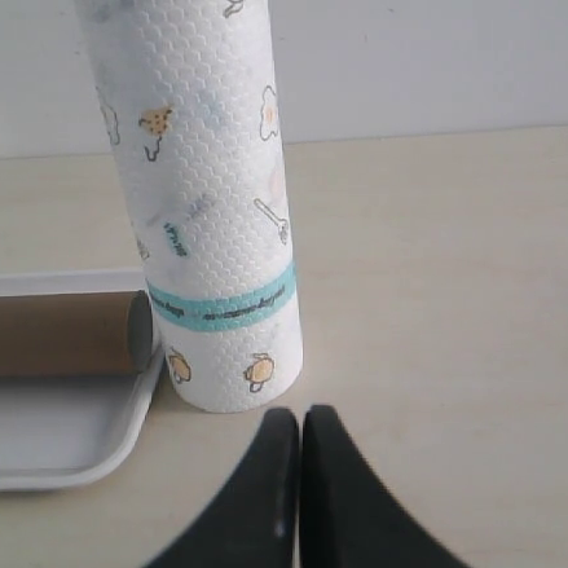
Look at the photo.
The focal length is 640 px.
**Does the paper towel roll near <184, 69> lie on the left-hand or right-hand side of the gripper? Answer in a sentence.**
In the photo, the paper towel roll near <184, 69> is found to the left of the gripper.

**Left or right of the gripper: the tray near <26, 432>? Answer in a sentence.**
With the gripper as reference, the tray near <26, 432> sits to the left.

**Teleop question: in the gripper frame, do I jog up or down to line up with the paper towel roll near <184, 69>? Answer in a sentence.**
For pointing at the paper towel roll near <184, 69>, the required vertical shift in the gripper's frame is up.

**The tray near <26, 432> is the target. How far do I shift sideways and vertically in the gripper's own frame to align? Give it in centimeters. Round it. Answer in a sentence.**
In the gripper's frame, pointing the fingers straight at the tray near <26, 432> calls for a shift of 16 centimeters to the left and 14 centimeters down.

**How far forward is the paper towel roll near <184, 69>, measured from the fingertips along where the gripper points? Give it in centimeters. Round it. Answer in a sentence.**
To be level with the paper towel roll near <184, 69>, the gripper must still advance 17 centimeters.

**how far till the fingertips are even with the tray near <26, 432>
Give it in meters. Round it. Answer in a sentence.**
The gripper's remaining advance to be level with the tray near <26, 432> is 0.21 meters.

